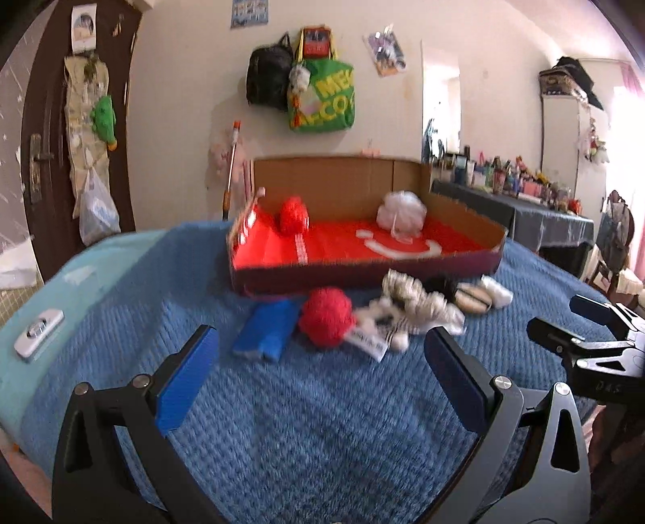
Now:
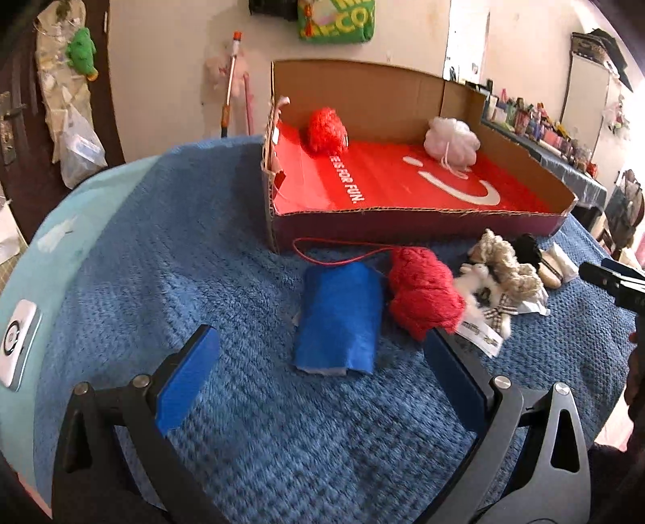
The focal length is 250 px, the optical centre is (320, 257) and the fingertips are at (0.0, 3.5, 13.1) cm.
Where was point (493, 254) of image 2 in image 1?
[395, 289]
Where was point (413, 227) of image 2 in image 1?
[335, 276]
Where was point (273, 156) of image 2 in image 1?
[237, 234]
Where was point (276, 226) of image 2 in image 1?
[235, 277]
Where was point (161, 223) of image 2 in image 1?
[165, 274]
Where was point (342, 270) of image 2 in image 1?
[275, 303]
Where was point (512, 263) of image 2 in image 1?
[409, 295]
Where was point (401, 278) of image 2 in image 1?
[308, 305]
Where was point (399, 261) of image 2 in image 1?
[312, 296]
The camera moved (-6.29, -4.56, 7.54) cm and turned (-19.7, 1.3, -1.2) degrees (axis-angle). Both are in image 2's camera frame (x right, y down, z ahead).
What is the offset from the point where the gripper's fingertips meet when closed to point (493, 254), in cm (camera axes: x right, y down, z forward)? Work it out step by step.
Same point in image 1: (395, 289)
Lens distortion: too large to triangulate
Depth by eye ≈ 15.6 cm
Right of the camera ≈ 13.1 cm
Down from the camera ≈ -0.3 cm
Offset = (right, down, depth) − fingertips = (13.1, -0.3, 15.6) − (0.0, 3.5, 13.1) = (13.1, -3.8, 2.5) cm
If I closed now, would that point be between the fingertips? no
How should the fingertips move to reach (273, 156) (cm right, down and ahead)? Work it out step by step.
Same point in image 1: (237, 234)
Lens distortion: small
Without the rotation = (237, 234) rotated by (19.7, -1.3, 1.2) degrees = (223, 138)
Disparity in x = 223 − 273 = -50 px
Pixels from centre = 223 − 320 = -97 px
Depth = (focal length × move right − pixels from centre × move ahead) ÷ disparity = (250 × (-6.29) − (-97) × 7.54) ÷ (-50) = (-1572.5 − (-731.38)) ÷ (-50) = -841.12 ÷ (-50) = 16.8 cm
Right of the camera ≈ -3.4 cm
Down from the camera ≈ -7.3 cm
Offset = (right, down, depth) − fingertips = (-3.4, -7.3, 16.8) − (0.0, 3.5, 13.1) = (-3.4, -10.8, 3.7) cm
If I closed now, would that point be between the fingertips? no
